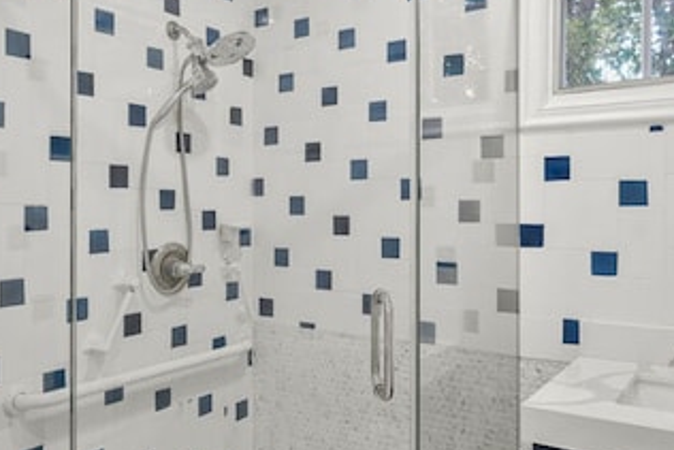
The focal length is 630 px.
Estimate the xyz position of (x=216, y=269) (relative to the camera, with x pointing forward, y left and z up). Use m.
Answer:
(1.37, 0.27, -0.10)

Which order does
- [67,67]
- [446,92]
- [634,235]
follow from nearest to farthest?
[67,67]
[446,92]
[634,235]

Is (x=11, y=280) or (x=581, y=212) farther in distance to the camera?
(x=581, y=212)

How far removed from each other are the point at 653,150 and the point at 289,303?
3.43ft

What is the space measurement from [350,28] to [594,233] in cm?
92

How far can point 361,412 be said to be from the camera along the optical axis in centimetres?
140

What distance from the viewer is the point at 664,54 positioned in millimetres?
1744

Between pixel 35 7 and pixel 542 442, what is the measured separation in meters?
1.40

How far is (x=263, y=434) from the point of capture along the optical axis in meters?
1.44

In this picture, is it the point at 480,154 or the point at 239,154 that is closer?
the point at 239,154

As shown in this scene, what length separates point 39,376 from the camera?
129cm

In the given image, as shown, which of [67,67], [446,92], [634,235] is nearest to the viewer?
[67,67]

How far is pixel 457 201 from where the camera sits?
1.53 m

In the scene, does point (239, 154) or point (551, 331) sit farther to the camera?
point (551, 331)

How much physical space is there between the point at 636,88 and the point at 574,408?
894mm

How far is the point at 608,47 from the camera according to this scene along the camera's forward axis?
1815 mm

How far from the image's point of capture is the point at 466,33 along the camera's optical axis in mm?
1550

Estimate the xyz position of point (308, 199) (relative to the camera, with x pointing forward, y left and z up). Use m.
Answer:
(1.37, 0.06, 0.06)

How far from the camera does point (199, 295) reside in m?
1.37

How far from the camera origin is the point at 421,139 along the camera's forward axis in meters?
1.37

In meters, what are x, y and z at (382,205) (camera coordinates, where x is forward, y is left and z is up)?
(1.36, -0.10, 0.04)

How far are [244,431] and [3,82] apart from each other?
3.05ft

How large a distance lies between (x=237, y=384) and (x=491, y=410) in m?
0.72
